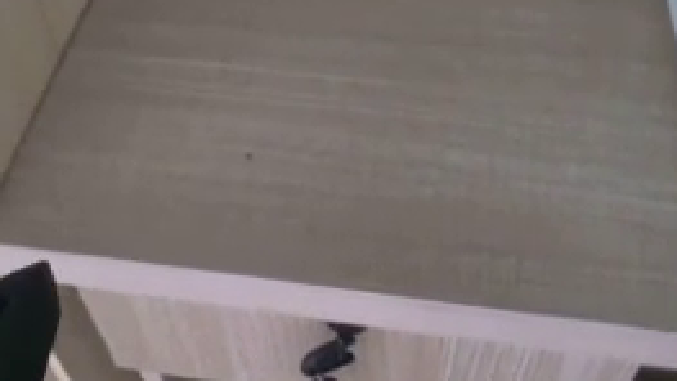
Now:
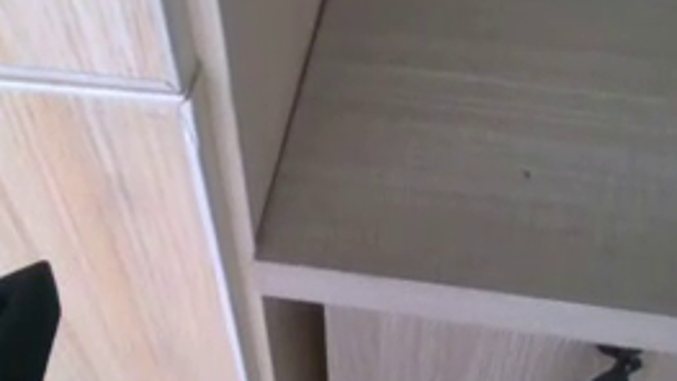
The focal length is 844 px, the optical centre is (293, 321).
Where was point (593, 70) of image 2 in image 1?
[333, 56]
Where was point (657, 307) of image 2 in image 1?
[355, 283]
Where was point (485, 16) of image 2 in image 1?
[238, 6]
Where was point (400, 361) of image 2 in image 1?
[166, 342]
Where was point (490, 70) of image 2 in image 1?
[232, 58]
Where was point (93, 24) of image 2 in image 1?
out of view
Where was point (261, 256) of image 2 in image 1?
out of view
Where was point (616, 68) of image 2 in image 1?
[356, 54]
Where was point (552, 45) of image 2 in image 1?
[298, 32]
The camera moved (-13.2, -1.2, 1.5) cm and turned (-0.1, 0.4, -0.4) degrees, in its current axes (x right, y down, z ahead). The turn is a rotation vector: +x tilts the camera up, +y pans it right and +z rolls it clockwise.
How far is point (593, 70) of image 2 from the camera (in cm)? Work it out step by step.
Match in image 1: (333, 56)
Lens distortion: small
Without the rotation = (333, 56) rotated by (0.1, -0.4, 0.4) degrees = (329, 55)
Disparity in x = 329 - 593 = -264 px
Pixels from centre = 329 - 293 = 36 px
Depth = (focal length * move right - pixels from centre * move ahead) / disparity = (844 * (-13.2) - 36 * 1.5) / (-264) = (-11140.8 - 54) / (-264) = -11194.8 / (-264) = 42.4 cm
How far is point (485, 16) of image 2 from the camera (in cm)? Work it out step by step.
Match in image 1: (238, 6)
Lens distortion: small
Without the rotation = (238, 6) rotated by (0.1, -0.4, 0.4) degrees = (234, 4)
Disparity in x = 234 - 485 = -251 px
Pixels from centre = 234 - 293 = -59 px
Depth = (focal length * move right - pixels from centre * move ahead) / disparity = (844 * (-13.2) - (-59) * 1.5) / (-251) = (-11140.8 - (-88.5)) / (-251) = -11052.3 / (-251) = 44.0 cm
